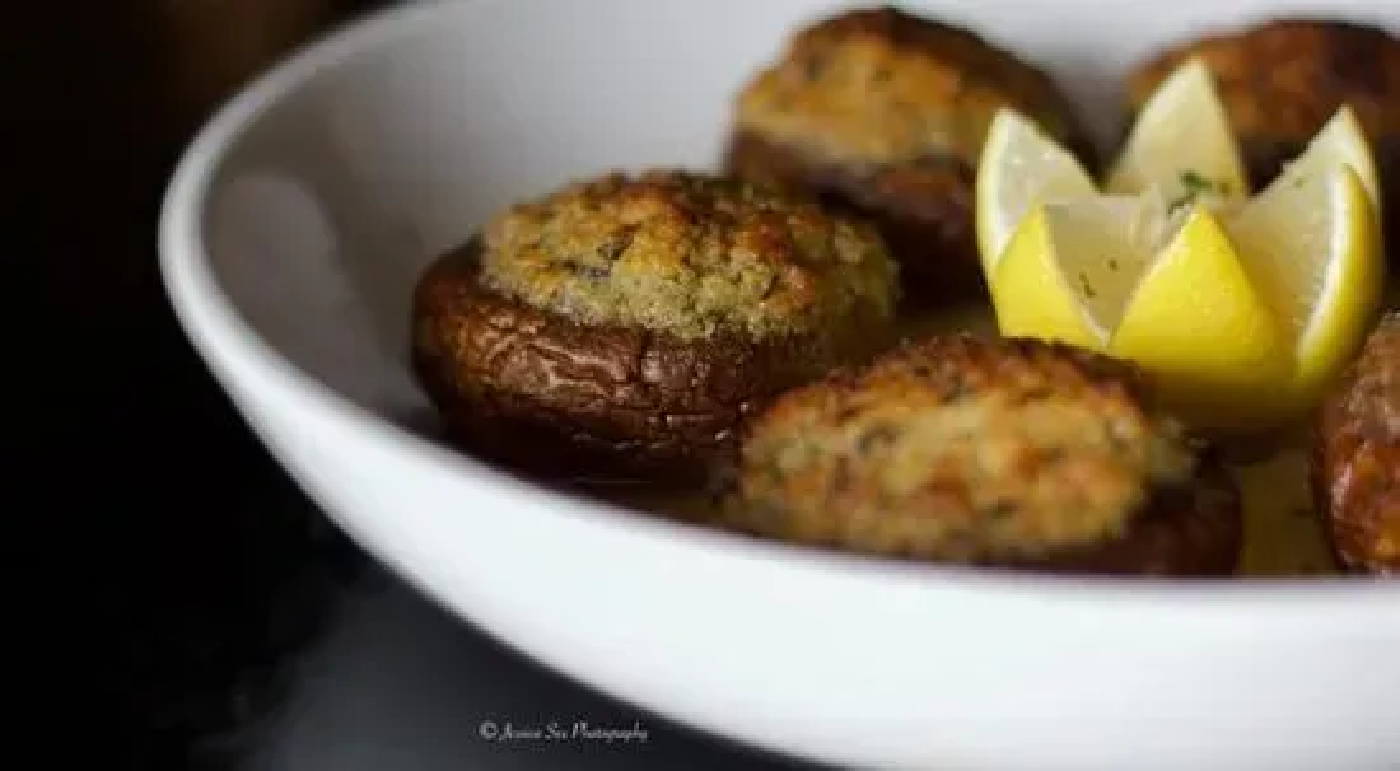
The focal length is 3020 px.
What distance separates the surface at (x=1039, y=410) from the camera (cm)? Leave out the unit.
36.6
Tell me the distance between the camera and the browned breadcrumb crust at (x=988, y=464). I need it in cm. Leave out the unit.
36.1
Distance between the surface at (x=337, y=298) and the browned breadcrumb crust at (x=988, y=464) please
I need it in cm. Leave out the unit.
12.2
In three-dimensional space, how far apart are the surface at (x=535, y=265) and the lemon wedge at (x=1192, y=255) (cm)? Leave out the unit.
9.1
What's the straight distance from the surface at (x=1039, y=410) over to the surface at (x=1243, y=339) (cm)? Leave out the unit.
5.1
